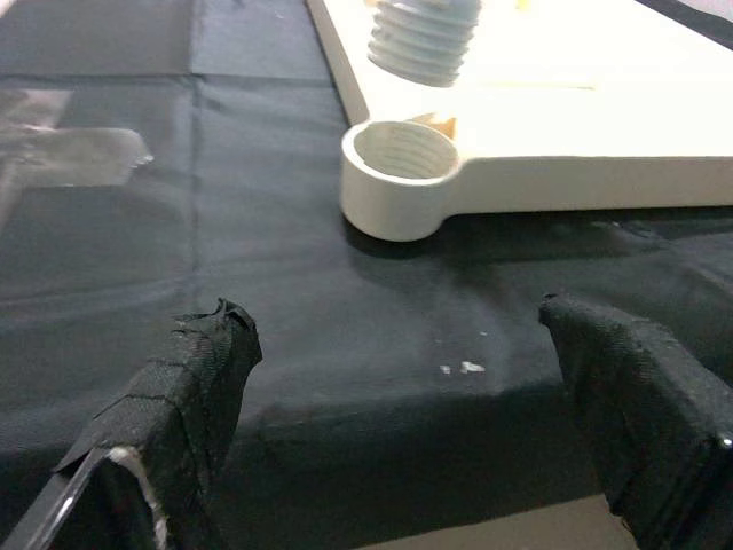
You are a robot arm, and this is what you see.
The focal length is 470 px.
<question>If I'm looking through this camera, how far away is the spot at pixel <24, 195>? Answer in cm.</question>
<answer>Around 23.5 cm.</answer>
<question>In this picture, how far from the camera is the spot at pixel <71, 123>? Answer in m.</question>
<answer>Around 0.286 m.</answer>
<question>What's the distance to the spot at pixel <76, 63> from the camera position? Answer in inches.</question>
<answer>Around 13.4 in.</answer>
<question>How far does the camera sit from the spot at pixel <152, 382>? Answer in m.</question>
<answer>Around 0.069 m.</answer>
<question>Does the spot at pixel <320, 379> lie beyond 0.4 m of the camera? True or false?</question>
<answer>False.</answer>
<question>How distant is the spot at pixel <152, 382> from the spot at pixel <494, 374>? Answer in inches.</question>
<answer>Around 5.8 in.</answer>
